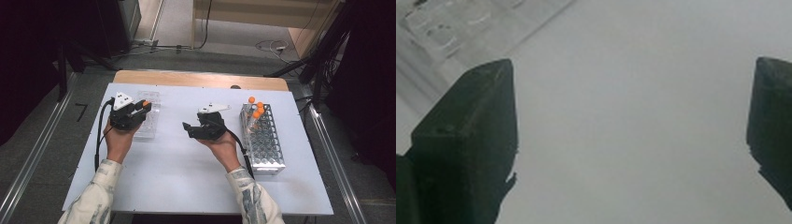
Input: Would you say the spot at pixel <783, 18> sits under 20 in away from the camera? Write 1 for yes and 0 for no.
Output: 1
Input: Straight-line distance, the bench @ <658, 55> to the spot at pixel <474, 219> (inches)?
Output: approximately 7.2 in
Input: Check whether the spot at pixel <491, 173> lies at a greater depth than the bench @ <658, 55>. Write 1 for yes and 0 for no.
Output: 0
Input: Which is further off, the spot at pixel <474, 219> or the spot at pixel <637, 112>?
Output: the spot at pixel <637, 112>
